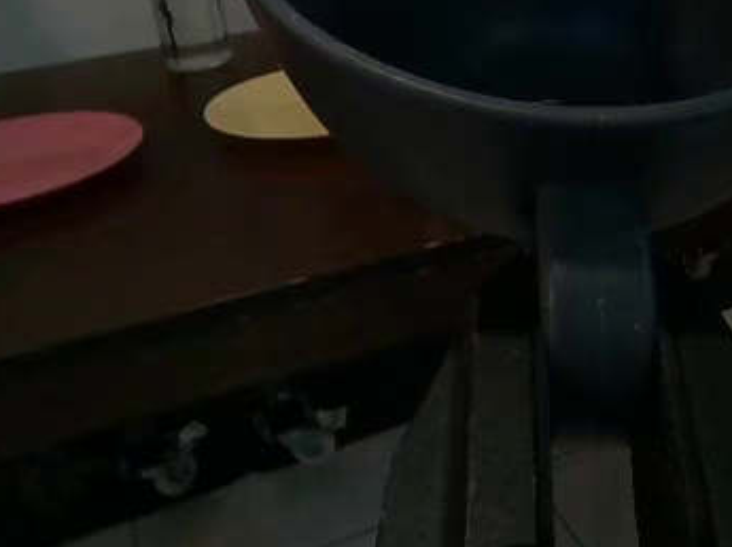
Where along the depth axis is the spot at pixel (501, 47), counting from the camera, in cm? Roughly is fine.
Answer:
16 cm
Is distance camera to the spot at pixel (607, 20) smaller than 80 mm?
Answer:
no
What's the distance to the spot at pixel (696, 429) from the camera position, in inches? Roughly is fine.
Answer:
3 in
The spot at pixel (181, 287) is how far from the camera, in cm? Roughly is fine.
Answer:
52 cm
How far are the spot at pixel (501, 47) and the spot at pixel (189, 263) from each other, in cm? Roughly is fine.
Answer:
40 cm
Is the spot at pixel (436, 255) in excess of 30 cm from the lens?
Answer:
yes
